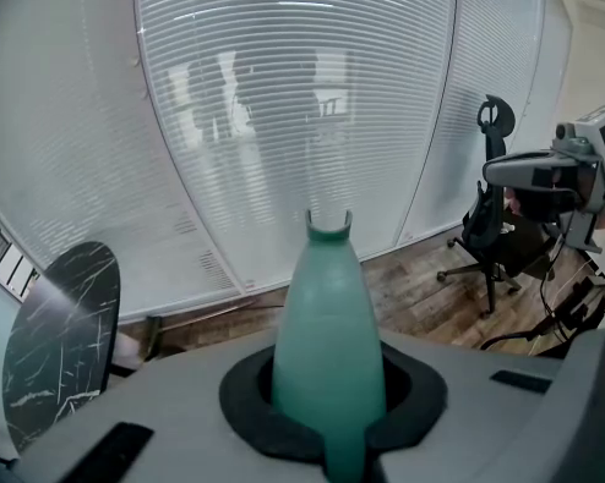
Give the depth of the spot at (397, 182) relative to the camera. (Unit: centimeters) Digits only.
85.6
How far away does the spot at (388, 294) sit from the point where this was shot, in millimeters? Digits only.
1060
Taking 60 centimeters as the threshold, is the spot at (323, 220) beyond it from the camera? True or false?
True
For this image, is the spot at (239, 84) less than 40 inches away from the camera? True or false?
True
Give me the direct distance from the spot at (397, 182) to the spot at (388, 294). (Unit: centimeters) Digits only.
67.7
